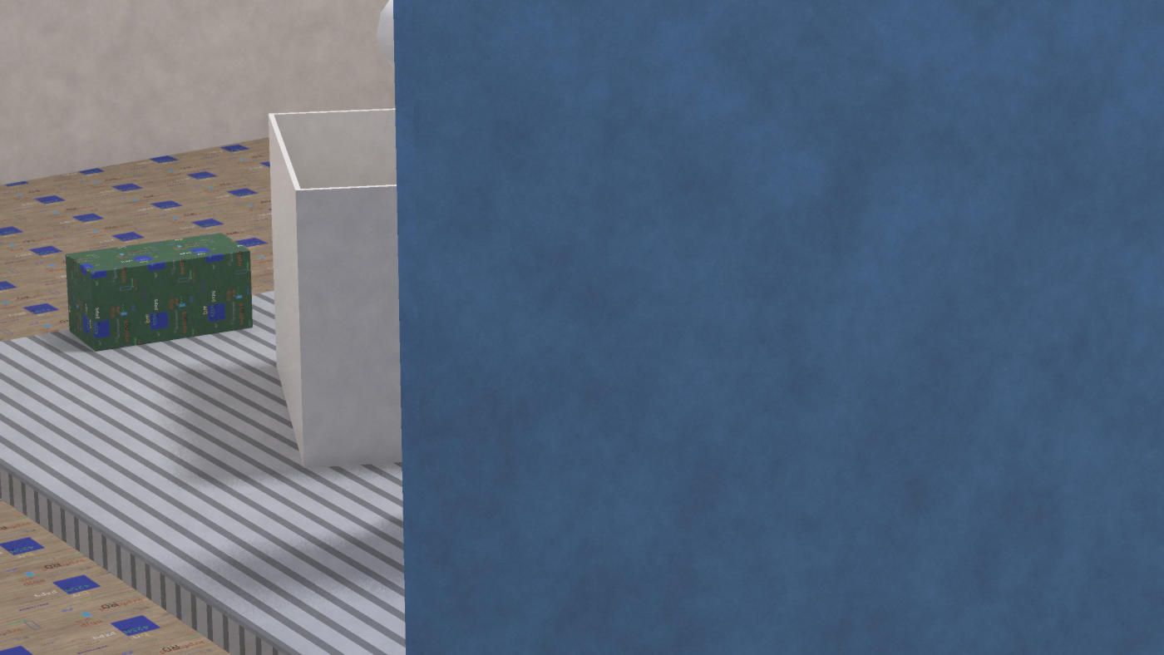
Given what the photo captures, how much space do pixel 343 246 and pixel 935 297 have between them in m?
0.502

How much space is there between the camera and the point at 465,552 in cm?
172.8

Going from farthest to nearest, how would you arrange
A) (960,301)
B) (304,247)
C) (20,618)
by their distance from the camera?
(20,618), (304,247), (960,301)

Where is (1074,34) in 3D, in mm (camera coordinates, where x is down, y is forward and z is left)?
(-193, 1920, -325)

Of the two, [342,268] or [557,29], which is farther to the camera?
[342,268]

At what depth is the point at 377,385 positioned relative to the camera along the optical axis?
222.7cm

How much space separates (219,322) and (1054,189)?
2.936ft

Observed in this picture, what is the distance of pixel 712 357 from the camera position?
180.5 centimetres

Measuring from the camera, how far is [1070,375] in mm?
1997

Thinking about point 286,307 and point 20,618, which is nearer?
point 286,307

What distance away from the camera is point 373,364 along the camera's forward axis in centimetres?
222.2

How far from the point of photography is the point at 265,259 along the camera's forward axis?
548.7 cm

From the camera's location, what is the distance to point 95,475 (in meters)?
2.221

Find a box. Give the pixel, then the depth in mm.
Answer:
(159, 291), 2533 mm

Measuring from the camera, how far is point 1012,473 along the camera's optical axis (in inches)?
78.23

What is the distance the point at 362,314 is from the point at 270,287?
10.265 feet

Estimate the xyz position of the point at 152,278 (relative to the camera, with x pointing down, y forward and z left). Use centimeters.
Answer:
(-4.2, 252.7, 37.3)

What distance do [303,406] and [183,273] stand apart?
0.361 meters
